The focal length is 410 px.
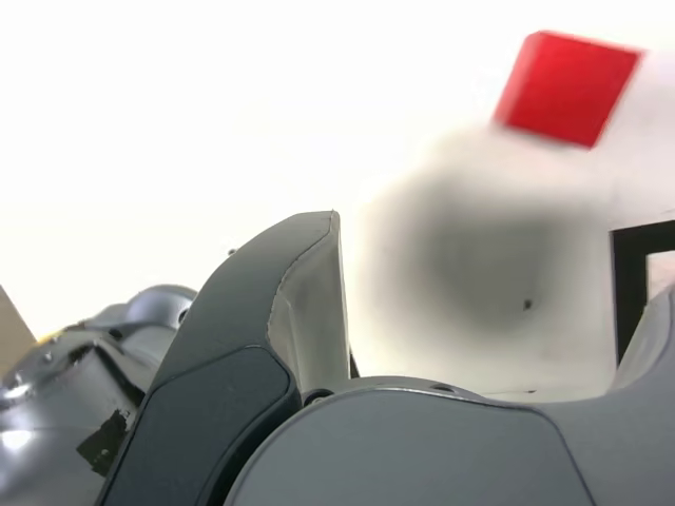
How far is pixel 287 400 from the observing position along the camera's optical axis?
0.07 metres

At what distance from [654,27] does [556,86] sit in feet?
0.21

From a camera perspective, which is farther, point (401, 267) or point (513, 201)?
point (401, 267)

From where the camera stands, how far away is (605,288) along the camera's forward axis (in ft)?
0.79

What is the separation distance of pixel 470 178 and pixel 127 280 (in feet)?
0.87

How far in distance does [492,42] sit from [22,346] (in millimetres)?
458

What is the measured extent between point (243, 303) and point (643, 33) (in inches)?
8.72

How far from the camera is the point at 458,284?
261mm

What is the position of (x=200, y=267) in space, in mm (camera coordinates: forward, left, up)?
(302, 98, -10)

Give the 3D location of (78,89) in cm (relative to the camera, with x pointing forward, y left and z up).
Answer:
(26.4, 16.5, 10.6)

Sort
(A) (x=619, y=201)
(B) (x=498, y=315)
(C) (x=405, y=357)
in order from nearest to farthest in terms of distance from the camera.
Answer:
(A) (x=619, y=201), (B) (x=498, y=315), (C) (x=405, y=357)

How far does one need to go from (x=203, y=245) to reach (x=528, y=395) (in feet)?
0.83

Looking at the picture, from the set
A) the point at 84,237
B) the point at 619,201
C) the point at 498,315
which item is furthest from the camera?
the point at 84,237

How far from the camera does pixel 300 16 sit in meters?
0.22

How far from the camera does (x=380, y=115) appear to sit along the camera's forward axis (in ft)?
0.75

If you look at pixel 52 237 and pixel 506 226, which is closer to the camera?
pixel 506 226

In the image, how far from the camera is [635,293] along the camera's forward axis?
0.782ft

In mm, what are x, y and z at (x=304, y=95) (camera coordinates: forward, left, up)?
(234, 17, 90)

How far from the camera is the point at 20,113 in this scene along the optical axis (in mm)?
281

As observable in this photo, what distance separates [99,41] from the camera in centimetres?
24.7

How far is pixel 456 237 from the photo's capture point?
249mm

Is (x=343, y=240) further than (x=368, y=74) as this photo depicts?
Yes

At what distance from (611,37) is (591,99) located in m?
0.05
